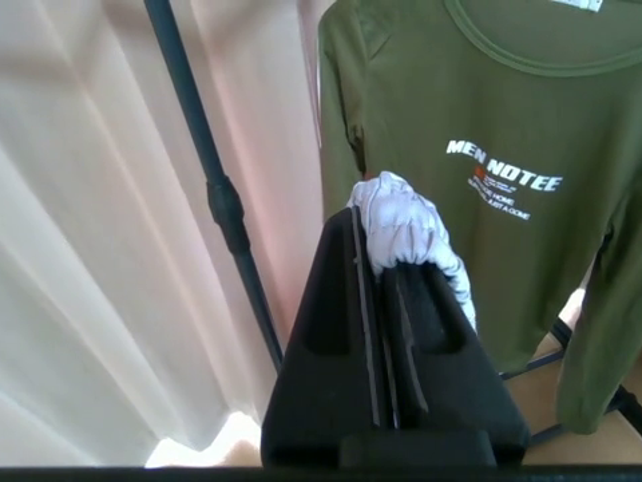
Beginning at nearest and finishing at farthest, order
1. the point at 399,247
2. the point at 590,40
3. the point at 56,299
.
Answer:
the point at 399,247 < the point at 590,40 < the point at 56,299

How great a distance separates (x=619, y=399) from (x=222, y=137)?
1064 mm

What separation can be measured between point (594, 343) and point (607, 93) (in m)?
0.345

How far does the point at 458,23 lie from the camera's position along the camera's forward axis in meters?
0.428

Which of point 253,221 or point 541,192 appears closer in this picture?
point 541,192

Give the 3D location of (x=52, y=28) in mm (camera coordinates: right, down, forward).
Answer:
(-306, -242, 497)

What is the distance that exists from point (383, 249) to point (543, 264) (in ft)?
1.737

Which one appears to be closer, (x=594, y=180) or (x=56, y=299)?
(x=594, y=180)

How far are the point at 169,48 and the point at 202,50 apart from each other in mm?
243

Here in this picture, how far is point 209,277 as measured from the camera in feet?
2.493

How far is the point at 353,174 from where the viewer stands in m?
0.621

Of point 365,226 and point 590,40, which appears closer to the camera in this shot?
point 365,226

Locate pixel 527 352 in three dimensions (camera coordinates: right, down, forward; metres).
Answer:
(0.332, 0.181, 0.689)

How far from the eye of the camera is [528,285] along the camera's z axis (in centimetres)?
58.3

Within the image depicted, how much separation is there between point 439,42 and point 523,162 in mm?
162

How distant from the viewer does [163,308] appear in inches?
31.35

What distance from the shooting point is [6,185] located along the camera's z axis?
0.544 metres

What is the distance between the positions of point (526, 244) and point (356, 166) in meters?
0.248

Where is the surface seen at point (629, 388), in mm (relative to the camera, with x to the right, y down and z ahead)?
(755, 364, 1033)

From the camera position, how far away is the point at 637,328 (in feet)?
1.747

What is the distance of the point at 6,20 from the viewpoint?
0.463 meters

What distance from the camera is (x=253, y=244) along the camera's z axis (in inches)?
31.38

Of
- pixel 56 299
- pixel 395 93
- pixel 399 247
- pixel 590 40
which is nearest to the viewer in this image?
pixel 399 247
